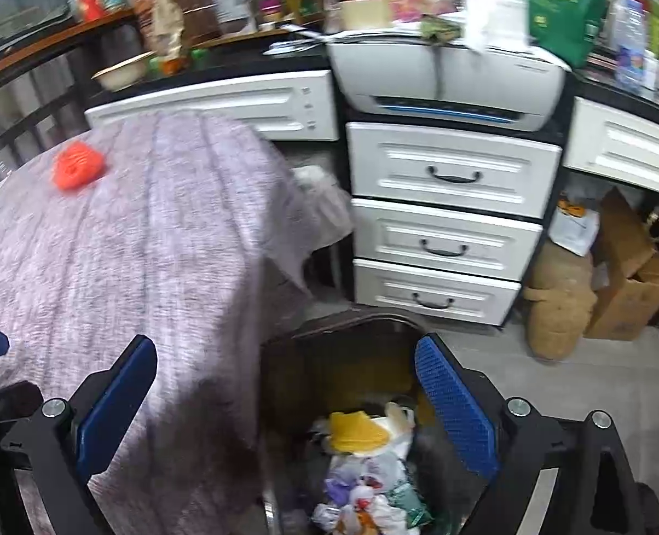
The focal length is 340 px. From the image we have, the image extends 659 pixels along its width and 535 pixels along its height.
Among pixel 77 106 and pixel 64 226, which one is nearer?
pixel 64 226

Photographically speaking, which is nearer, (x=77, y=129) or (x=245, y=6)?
(x=245, y=6)

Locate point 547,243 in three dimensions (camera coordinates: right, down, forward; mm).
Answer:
(615, -55, 799)

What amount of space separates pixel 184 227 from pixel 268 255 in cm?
7.4

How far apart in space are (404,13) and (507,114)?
11.05 inches

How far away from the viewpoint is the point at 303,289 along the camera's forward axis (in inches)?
12.94

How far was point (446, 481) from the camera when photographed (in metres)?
0.34

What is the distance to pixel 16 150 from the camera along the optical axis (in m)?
0.91

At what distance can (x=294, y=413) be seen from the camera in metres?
0.46

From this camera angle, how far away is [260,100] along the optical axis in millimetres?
608

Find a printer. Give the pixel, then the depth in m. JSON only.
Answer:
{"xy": [445, 79], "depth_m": 0.454}

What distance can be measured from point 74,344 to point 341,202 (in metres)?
0.62

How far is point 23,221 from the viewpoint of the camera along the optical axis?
0.31 m

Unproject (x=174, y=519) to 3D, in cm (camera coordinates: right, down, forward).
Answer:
(-10.2, 18.5, 17.1)

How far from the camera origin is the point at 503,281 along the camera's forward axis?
0.75 m

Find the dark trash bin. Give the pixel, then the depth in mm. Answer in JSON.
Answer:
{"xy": [341, 353], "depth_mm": 407}

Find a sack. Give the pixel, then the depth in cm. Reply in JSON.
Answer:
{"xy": [560, 298], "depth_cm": 72.5}

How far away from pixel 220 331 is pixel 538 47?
2.308 ft

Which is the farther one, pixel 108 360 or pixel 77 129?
pixel 77 129

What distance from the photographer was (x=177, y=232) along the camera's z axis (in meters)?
0.25
